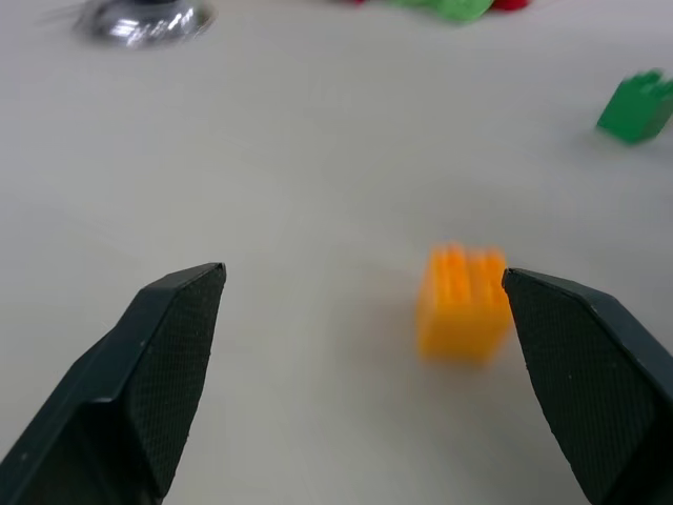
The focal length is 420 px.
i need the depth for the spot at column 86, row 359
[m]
0.062
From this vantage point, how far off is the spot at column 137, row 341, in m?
0.063
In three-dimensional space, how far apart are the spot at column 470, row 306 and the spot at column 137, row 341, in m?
0.110
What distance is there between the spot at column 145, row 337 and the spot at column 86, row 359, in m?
0.009
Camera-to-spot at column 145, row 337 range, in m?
0.064
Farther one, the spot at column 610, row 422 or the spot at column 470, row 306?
spot at column 470, row 306
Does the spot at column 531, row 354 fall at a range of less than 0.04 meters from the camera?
No
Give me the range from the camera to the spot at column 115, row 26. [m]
0.435
